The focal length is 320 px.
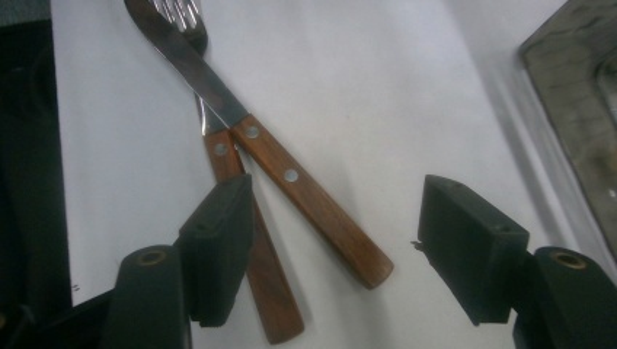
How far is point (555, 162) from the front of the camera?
159mm

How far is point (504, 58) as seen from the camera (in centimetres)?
17.1

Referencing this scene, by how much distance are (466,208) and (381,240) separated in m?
0.07

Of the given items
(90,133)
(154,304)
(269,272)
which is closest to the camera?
(154,304)

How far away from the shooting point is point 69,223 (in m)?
0.15

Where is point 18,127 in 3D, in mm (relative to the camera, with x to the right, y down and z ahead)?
(-191, -31, 207)

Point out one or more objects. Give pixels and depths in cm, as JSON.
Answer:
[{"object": "knife", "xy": [277, 165], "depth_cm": 14.7}, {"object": "fork", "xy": [272, 290], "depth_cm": 13.4}]

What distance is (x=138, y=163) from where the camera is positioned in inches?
6.10

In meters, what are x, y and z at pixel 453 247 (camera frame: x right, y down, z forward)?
(0.038, 0.019, 0.082)

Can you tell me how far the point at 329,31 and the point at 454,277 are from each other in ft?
0.47

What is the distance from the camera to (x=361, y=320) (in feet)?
0.46

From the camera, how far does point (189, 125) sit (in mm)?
160

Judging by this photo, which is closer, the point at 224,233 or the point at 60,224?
the point at 224,233

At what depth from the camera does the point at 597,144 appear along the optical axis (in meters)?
0.14

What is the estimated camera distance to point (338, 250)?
139mm

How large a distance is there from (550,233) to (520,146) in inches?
1.76

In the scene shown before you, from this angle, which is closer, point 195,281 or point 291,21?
point 195,281

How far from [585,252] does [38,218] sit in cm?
29.1
